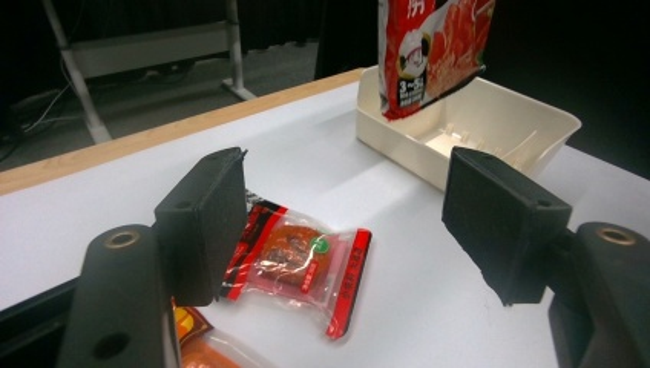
**Question:** ok so the spot at pixel (x=296, y=45) and the spot at pixel (x=419, y=287), which one is further away from the camera in this shot
**Answer:** the spot at pixel (x=296, y=45)

**Question:** i need the depth for the small red sachet @ (x=302, y=259)
In m, please.
**Answer:** approximately 0.28 metres

**Question:** distance the small red sachet @ (x=302, y=259) and the spot at pixel (x=279, y=29)
In m, please.
**Answer:** approximately 2.52 metres

**Question:** which is deeper the spot at pixel (x=284, y=62) or the spot at pixel (x=521, y=293)
**Answer:** the spot at pixel (x=284, y=62)

